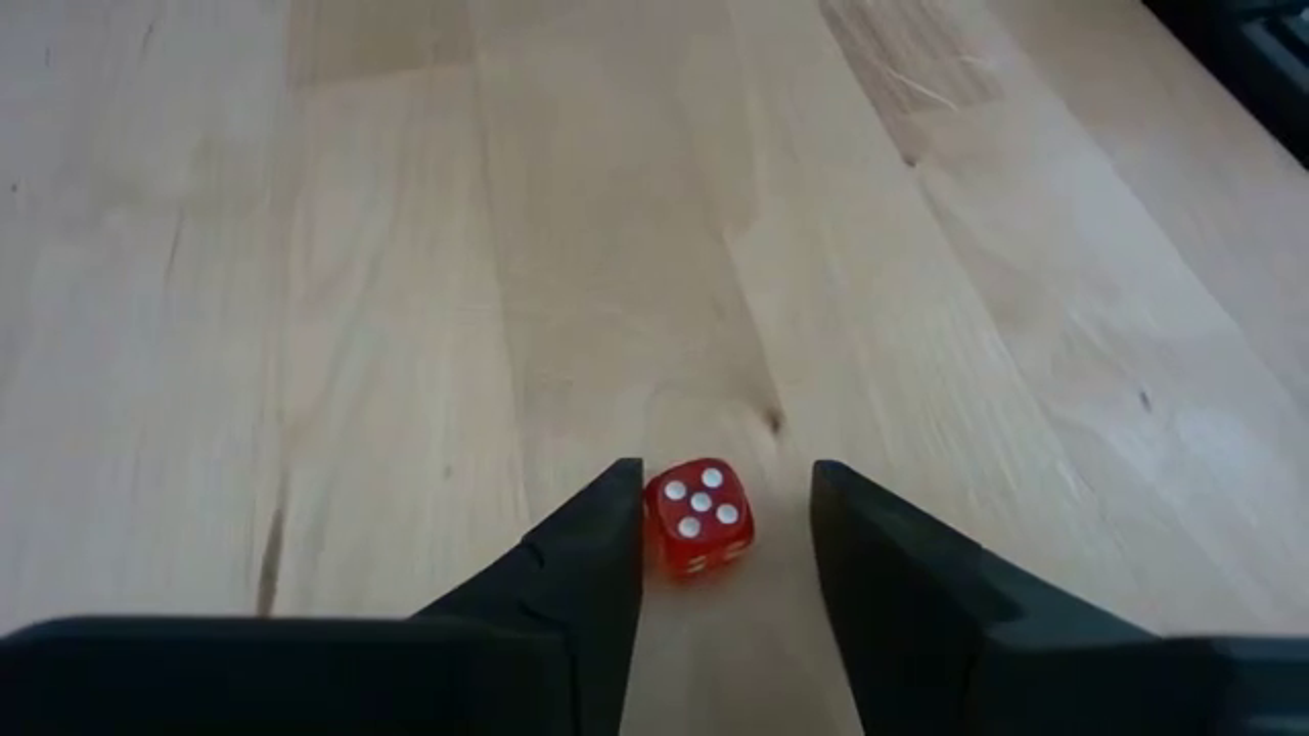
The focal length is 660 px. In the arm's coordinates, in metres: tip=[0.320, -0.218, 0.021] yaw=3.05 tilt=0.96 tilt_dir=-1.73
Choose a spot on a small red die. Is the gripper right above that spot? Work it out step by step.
Small red die: pixel (700, 518)
Spot straight below the gripper: (716, 506)
Gap right in the picture ≈ -0.003 m
Gap up in the picture ≈ -0.002 m
Picture right, in the arm's axes = (cos(yaw), sin(yaw)) = (cos(3.05), sin(3.05)) = (-0.996, 0.091)
Picture up, in the arm's axes = (-sin(yaw), cos(yaw)) = (-0.091, -0.996)
Move = gap right × picture right + gap up × picture up = -0.003 × (-0.996, 0.091) + (-0.002) × (-0.091, -0.996) = (0.003, 0.002) m
New position = tip + move = (0.320, -0.218) + (0.003, 0.002) = (0.323, -0.216) m
Length of the move = √(0.003² + 0.002²) = 0.004 m
Lined up (within 0.02 m)? 0.004 < 0.02, so yes
